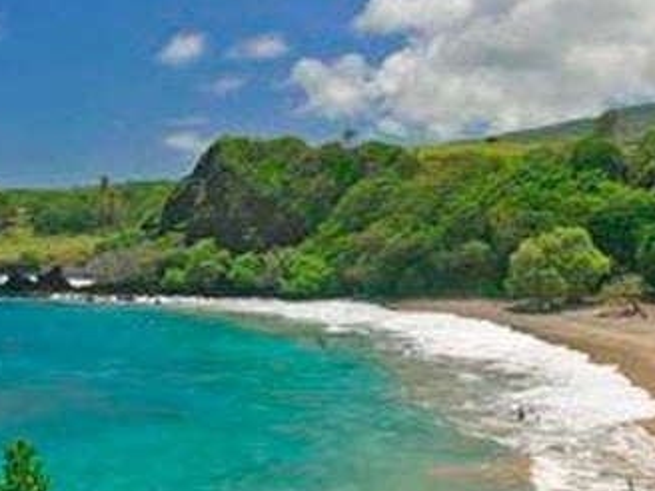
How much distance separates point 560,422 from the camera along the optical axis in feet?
135

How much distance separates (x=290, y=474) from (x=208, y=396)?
16676mm

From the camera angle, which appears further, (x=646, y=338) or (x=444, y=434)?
(x=646, y=338)

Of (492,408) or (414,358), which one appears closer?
(492,408)

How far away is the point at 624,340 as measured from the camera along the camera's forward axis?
63.6 metres

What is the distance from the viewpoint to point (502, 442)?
38.0 m

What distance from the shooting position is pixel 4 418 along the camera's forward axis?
154ft

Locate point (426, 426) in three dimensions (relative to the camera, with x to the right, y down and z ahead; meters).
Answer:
(3.17, 5.78, 41.56)

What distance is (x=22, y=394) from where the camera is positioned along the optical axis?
175 feet

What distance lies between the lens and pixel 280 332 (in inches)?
3113

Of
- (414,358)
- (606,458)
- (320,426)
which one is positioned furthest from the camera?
(414,358)

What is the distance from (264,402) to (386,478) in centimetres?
1575

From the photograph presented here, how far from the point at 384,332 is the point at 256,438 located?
3543 centimetres

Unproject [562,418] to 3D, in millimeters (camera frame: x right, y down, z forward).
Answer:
(7595, 5570, 41916)

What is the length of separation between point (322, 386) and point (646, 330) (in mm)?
21870

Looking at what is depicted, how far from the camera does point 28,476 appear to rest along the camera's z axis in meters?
10.2

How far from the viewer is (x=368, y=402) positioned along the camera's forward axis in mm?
47470

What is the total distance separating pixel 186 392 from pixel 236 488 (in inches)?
764

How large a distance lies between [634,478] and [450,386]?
1849cm

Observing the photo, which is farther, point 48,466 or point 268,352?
point 268,352

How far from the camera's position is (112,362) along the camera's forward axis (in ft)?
212

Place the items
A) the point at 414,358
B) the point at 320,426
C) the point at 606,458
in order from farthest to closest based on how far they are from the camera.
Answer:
the point at 414,358 > the point at 320,426 > the point at 606,458

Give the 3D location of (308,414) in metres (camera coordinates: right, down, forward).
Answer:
(-0.67, 5.92, 45.56)
